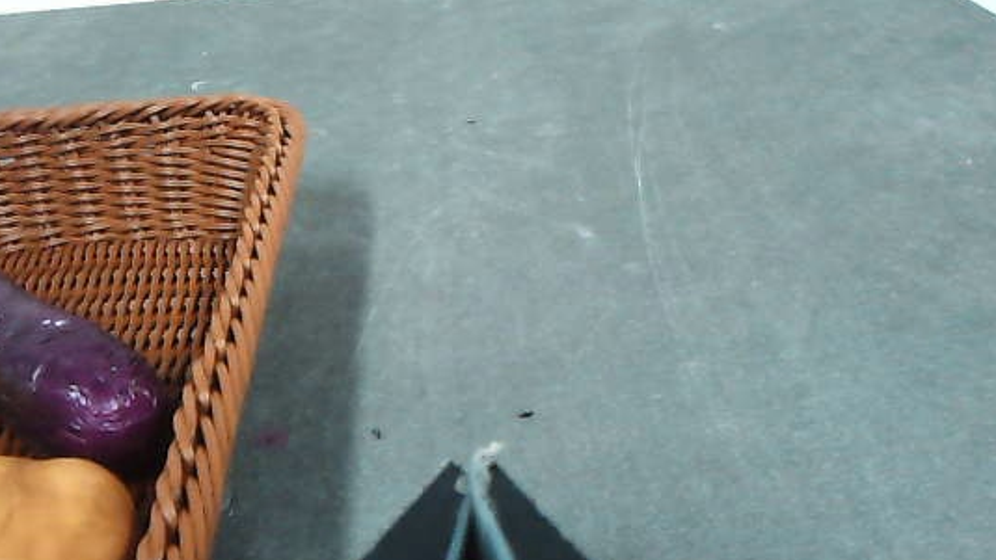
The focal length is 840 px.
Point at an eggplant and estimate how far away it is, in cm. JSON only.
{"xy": [64, 384], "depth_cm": 24.1}
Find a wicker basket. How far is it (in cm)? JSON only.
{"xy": [138, 216], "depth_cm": 37.0}
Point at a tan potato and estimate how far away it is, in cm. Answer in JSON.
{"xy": [2, 551], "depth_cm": 18.2}
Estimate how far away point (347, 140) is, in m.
0.47
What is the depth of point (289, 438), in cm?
29.1
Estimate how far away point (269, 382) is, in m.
0.31
